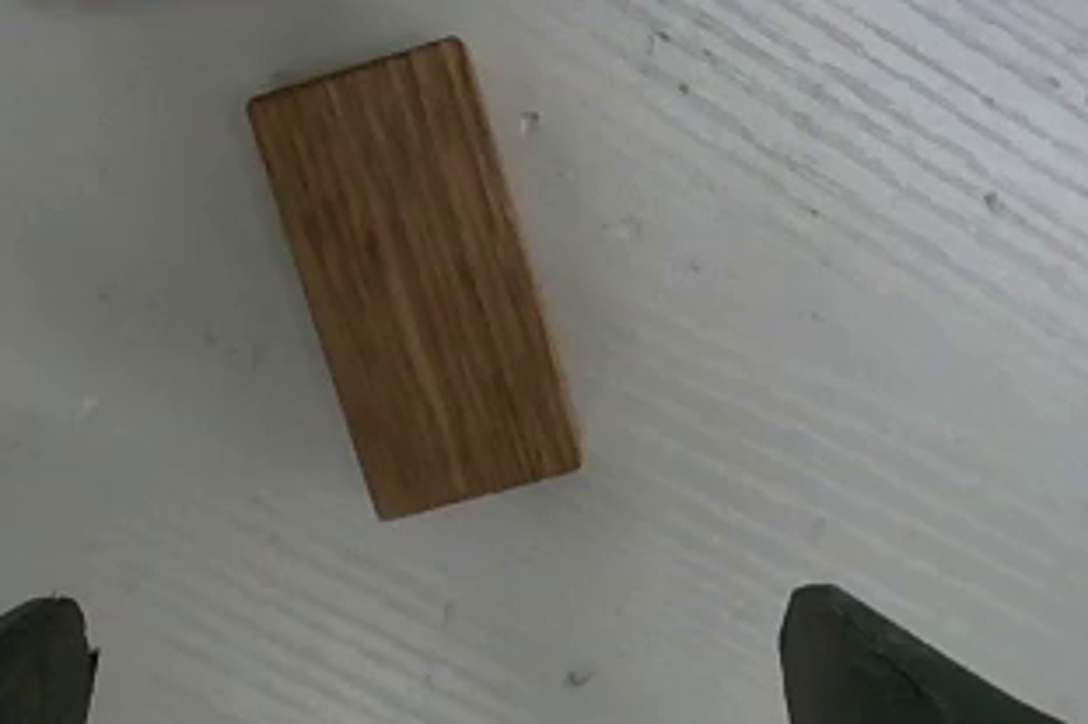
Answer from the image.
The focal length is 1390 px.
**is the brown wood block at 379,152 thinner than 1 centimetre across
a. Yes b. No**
b

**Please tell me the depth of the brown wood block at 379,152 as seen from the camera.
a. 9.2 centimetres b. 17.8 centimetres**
b

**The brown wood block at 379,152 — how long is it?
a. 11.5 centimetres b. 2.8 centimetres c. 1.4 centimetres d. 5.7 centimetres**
d

